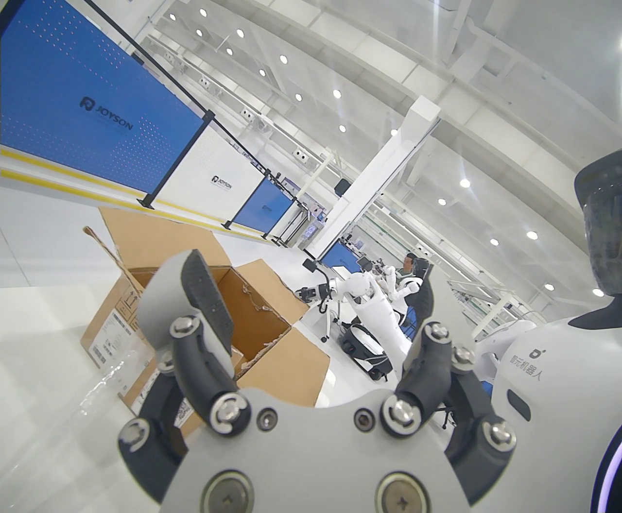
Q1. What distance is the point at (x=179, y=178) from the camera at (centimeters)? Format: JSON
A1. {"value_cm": 247.2}

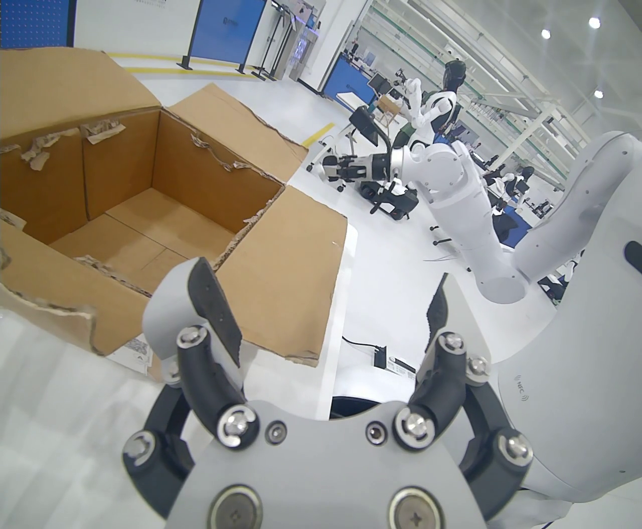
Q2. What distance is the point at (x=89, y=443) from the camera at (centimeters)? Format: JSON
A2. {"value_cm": 21.3}

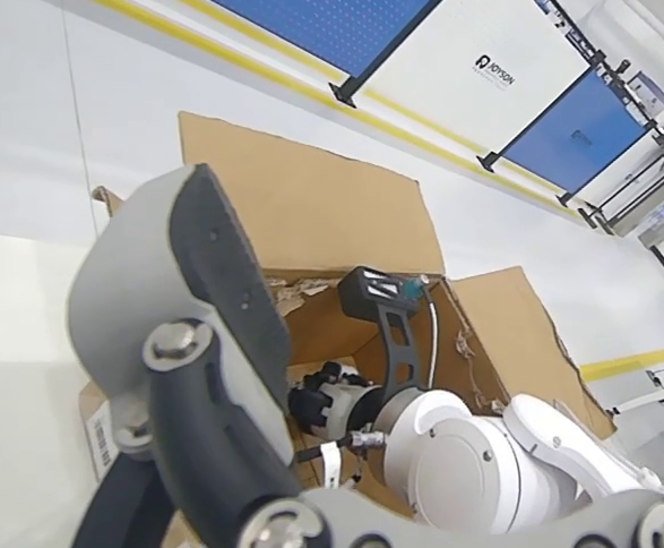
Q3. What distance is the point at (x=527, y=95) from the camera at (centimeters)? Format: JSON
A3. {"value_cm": 327.3}

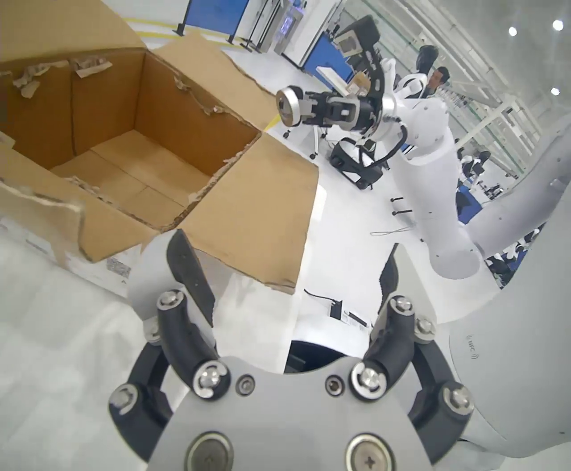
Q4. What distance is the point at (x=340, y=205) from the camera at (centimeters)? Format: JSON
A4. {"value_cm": 237.2}

